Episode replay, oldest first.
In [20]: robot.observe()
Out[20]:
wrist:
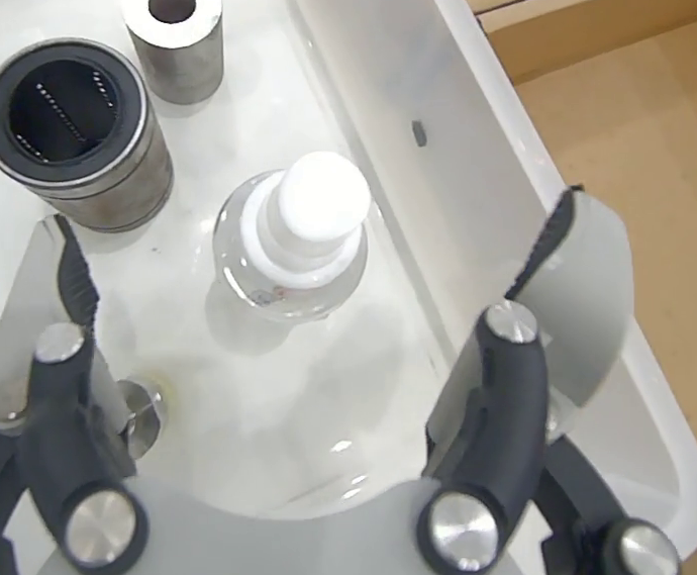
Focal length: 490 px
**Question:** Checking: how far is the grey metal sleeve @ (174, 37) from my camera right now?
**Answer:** ~162 mm.

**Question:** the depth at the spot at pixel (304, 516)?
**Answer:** ~211 mm.

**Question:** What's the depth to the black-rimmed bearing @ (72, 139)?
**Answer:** ~169 mm.

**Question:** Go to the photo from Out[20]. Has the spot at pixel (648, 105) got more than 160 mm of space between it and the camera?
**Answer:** Yes.

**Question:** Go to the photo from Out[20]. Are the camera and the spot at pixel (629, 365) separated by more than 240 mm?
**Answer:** No.

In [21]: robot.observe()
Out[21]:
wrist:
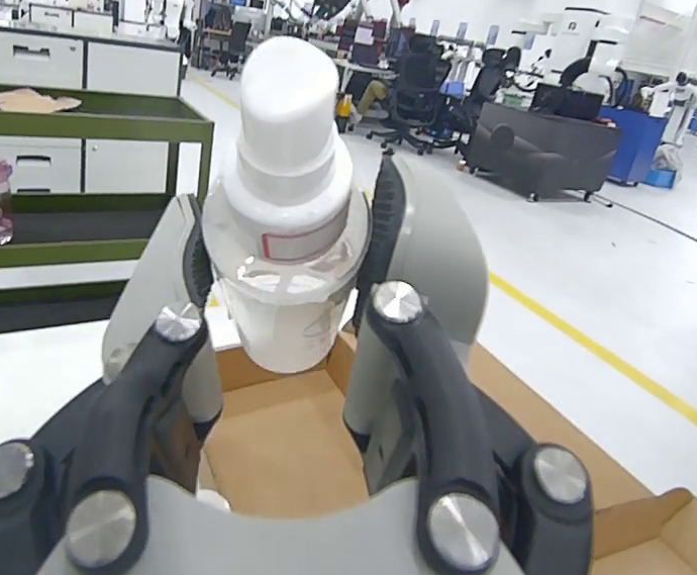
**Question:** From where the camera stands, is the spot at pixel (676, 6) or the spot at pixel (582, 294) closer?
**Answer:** The spot at pixel (582, 294).

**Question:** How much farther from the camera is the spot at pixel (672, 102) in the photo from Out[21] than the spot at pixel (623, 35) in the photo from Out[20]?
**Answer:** 4118 mm.

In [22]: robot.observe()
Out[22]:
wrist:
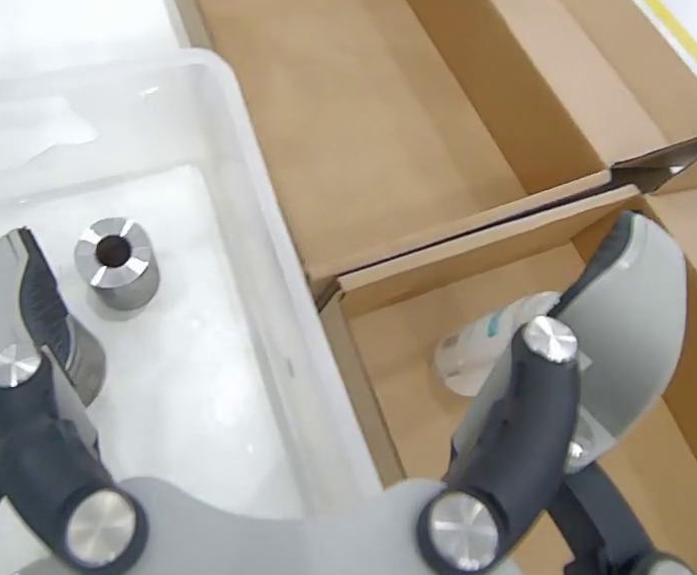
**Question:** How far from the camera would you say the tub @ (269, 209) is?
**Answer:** ~212 mm.

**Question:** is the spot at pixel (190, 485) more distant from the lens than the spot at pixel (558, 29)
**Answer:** No.

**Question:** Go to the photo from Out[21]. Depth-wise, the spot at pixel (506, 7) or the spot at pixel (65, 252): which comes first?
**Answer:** The spot at pixel (65, 252).

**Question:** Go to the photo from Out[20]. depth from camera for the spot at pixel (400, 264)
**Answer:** ~227 mm.

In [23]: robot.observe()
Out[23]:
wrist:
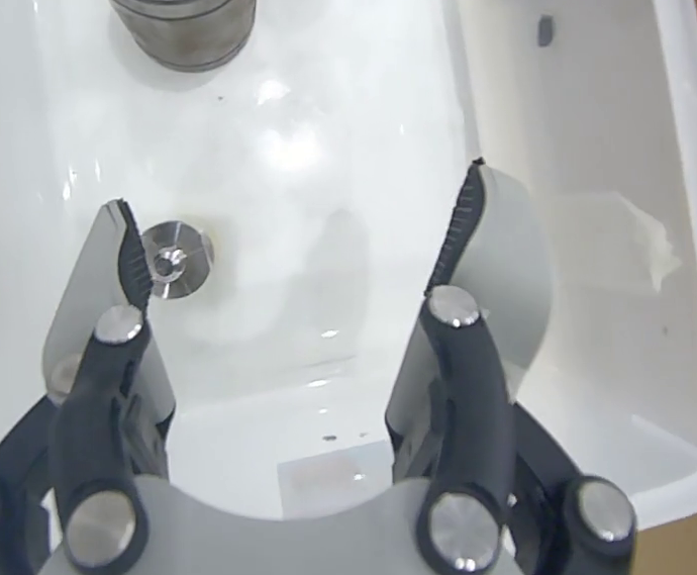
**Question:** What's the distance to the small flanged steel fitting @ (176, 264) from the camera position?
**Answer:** ~176 mm.

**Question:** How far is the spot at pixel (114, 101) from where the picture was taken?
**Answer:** ~175 mm.

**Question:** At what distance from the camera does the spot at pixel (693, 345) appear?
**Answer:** ~131 mm.

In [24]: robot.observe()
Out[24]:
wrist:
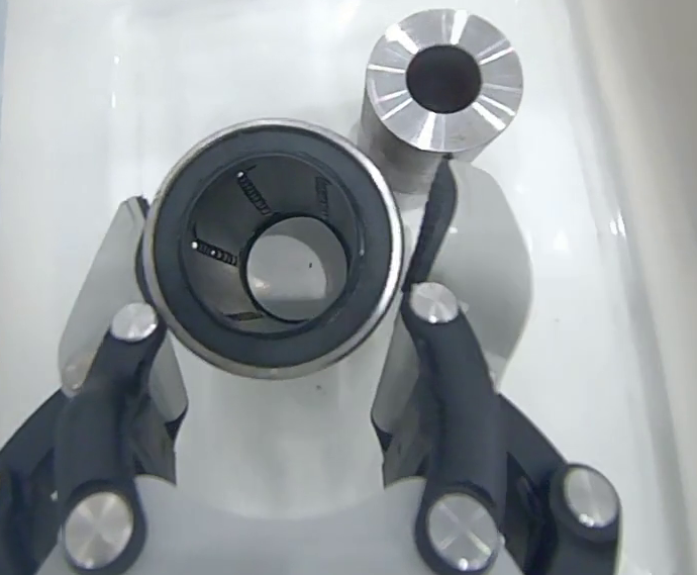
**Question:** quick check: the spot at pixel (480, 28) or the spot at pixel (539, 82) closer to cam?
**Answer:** The spot at pixel (480, 28).

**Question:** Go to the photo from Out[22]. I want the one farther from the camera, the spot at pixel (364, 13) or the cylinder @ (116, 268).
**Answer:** The spot at pixel (364, 13).

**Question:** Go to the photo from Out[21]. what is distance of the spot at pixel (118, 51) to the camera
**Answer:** ~1468 mm.

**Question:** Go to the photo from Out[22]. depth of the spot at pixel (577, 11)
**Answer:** ~474 mm.

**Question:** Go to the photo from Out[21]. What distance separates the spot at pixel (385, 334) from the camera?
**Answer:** ~88 mm.

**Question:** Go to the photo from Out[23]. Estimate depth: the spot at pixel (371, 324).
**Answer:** ~214 mm.

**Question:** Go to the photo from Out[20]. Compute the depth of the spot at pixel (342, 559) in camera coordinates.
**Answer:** ~62 mm.

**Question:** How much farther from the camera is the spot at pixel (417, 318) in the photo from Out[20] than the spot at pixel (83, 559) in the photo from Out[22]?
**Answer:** 170 mm.

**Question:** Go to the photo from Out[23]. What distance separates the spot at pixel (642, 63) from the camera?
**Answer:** ~120 mm.

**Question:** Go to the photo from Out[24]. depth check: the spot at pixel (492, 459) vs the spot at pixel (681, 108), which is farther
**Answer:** The spot at pixel (681, 108).

